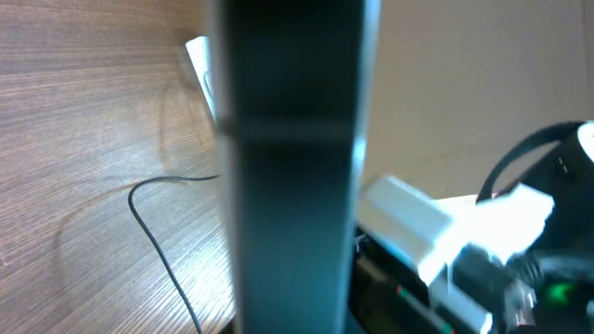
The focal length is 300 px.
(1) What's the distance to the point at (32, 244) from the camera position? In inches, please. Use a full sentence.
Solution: From the viewpoint of this photo, the point at (32, 244) is 11.0 in away.
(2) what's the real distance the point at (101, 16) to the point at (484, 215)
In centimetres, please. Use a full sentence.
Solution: The real-world distance between the point at (101, 16) and the point at (484, 215) is approximately 46.9 cm.
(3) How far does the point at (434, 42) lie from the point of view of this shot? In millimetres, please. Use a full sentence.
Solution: From where the picture was taken, the point at (434, 42) is about 740 mm away.
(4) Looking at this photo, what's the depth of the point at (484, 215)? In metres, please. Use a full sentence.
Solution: In camera coordinates, the point at (484, 215) has a depth of 0.097 m.
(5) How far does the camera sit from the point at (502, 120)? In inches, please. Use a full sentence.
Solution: The z-distance from the camera to the point at (502, 120) is 29.4 in.
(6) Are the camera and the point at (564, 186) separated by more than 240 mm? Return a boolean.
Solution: False
